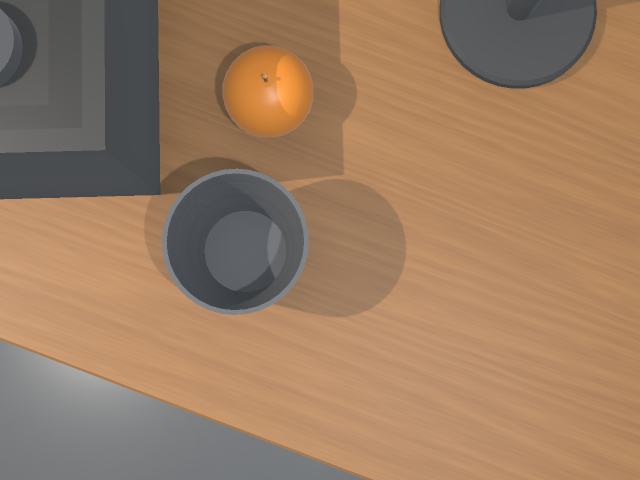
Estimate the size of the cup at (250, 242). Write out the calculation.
Actual size ~ 9.1 cm
Edges: (162, 242), (308, 242)
Apparent size = 308 - 162 = 146 px
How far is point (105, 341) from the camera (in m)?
0.634
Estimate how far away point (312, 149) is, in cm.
64.7
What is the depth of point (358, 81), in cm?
65.2
